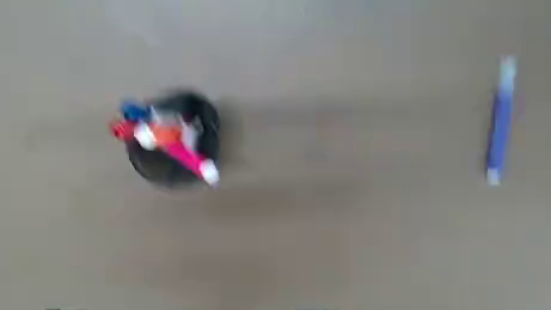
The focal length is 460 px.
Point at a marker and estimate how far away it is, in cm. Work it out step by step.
Location: (499, 119)
Endpoints: (493, 185), (509, 57)
Span in pixels = √((509 - 493)² + (185 - 57)²) = 129 px
Actual span ≈ 14.7 cm
Distance from the camera = focal length · actual span / span in pixels = 460 · 14.7 / 129 = 52.4 cm
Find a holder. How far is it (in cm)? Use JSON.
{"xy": [175, 138], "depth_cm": 43.6}
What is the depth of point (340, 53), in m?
0.506
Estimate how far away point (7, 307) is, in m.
0.615
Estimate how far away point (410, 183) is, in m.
0.546
